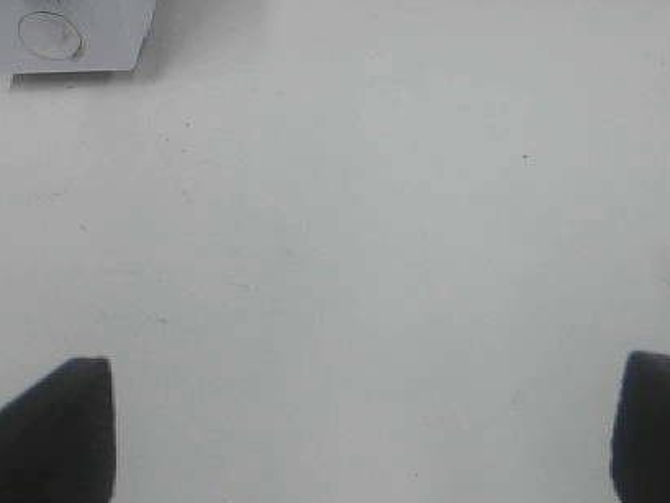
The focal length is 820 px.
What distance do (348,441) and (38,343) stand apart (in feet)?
0.54

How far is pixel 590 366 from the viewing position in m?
0.40

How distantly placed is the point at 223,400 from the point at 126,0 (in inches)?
10.02

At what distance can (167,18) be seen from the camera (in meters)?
0.58

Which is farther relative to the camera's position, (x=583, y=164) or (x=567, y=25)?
(x=567, y=25)

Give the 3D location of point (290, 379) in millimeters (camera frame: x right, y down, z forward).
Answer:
(-21, 62, 402)

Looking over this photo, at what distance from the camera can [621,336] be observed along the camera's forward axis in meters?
0.41

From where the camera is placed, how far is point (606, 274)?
0.43m

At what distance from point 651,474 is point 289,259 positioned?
34.4 centimetres

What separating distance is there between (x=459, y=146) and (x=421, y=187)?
0.137 ft

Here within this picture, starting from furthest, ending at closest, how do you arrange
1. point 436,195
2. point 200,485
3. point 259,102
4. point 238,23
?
point 238,23 → point 259,102 → point 436,195 → point 200,485

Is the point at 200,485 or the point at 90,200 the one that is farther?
the point at 90,200

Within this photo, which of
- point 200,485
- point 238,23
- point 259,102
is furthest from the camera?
point 238,23

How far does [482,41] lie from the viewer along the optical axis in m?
0.56

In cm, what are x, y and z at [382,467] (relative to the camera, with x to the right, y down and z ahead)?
(2.1, 9.6, 37.2)

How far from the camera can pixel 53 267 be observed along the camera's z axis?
44.8cm

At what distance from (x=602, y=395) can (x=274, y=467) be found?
15.6 centimetres

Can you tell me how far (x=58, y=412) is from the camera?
0.329ft

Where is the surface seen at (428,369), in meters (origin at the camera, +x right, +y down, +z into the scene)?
(0.046, 0.057, 0.401)

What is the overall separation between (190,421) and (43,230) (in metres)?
0.15

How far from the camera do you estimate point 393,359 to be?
15.95 inches

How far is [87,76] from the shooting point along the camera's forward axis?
544mm

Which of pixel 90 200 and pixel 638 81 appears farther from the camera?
pixel 638 81
